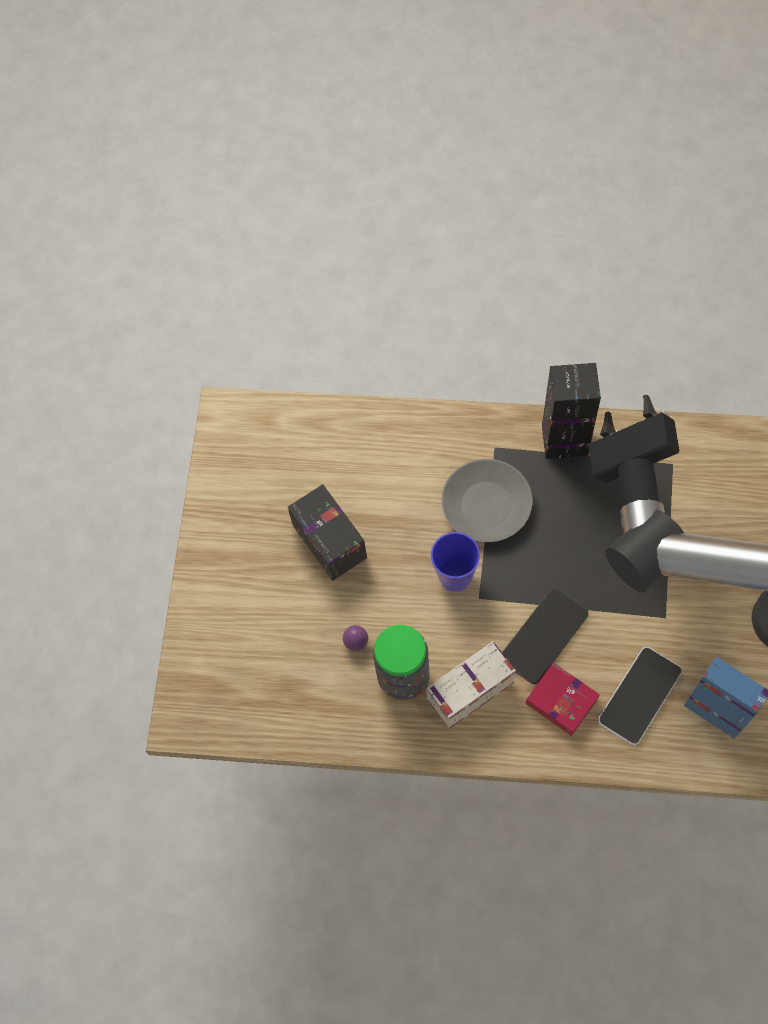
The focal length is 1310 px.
- the plate near 487,500 depth: 2.3 m
- camera range to the phone near 640,696: 2.1 m
- the point at 650,944 camera depth: 2.8 m
